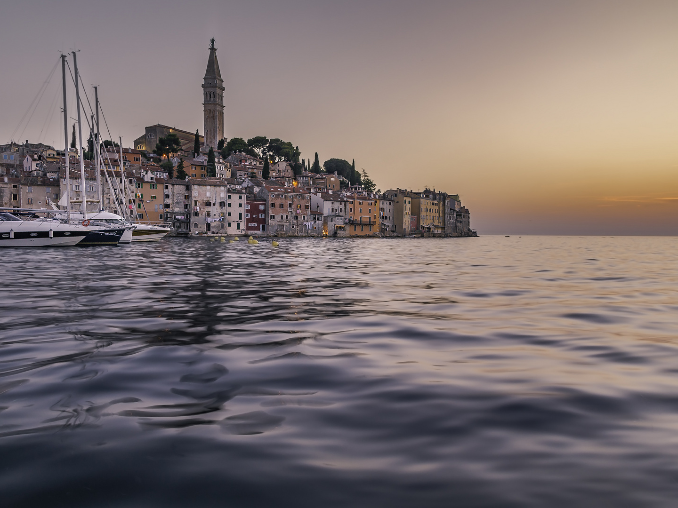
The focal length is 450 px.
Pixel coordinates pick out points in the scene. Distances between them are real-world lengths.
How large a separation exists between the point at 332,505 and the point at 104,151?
5173cm

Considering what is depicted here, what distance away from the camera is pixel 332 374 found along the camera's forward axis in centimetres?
389

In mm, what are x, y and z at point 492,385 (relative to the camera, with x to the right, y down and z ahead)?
(1229, 1053, 3616)

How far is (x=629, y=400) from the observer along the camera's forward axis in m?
3.29

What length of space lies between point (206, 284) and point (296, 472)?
373 inches

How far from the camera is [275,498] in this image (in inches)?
78.0

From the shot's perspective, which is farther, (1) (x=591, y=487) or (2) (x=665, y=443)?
(2) (x=665, y=443)

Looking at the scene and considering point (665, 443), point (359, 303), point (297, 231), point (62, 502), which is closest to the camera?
point (62, 502)

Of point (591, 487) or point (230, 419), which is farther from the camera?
point (230, 419)

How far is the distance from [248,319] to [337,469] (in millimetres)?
4538

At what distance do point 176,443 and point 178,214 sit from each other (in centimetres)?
7034

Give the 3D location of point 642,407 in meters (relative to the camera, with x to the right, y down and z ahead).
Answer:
(2.11, 1.07, 3.14)

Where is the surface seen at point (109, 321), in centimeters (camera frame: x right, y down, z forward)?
(-318, 95, 629)

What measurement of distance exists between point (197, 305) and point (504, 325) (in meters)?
5.03

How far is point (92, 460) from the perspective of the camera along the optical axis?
2.29 metres

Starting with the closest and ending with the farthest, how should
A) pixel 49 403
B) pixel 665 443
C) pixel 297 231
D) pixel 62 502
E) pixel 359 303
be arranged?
1. pixel 62 502
2. pixel 665 443
3. pixel 49 403
4. pixel 359 303
5. pixel 297 231

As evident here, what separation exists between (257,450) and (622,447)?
200 cm

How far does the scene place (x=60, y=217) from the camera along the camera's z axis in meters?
34.3

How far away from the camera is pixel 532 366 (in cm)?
421

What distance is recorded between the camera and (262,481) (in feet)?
6.94

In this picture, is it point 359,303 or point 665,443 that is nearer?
point 665,443

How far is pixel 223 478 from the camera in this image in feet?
6.99

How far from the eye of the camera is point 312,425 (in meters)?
2.77
